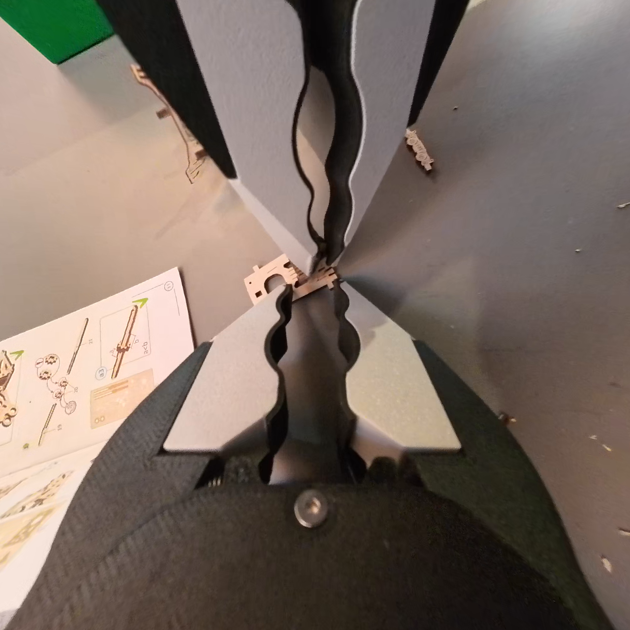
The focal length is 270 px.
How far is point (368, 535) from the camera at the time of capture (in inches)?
1.79

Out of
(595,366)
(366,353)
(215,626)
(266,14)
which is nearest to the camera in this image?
(215,626)

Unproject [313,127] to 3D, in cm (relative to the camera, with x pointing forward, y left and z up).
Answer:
(18.3, 0.1, 12.4)

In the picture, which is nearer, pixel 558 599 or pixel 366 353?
pixel 558 599

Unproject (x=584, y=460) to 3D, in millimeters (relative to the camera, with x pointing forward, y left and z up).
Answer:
(114, -112, -61)

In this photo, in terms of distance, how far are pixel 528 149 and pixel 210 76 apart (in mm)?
170

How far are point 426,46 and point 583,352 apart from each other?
0.136 m

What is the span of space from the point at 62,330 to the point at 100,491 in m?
0.177

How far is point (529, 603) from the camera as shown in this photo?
39mm

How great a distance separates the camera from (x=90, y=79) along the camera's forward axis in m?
0.241

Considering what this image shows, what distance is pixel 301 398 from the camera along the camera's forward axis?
0.142m

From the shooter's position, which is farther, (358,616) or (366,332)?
(366,332)

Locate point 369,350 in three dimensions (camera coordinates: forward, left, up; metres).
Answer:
(0.090, -0.018, -0.012)

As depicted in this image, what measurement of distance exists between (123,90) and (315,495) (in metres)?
0.325

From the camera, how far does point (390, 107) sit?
8.5cm

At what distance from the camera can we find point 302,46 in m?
0.065

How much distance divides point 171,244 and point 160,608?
18.4 cm

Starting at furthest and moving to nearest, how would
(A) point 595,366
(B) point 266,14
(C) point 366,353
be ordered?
(A) point 595,366 → (C) point 366,353 → (B) point 266,14

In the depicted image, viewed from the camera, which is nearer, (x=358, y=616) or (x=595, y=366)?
(x=358, y=616)

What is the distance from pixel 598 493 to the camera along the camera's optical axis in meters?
0.111

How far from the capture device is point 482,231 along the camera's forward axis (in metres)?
0.146

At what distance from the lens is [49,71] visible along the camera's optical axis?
256mm

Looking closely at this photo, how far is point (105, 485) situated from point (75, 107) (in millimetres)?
322
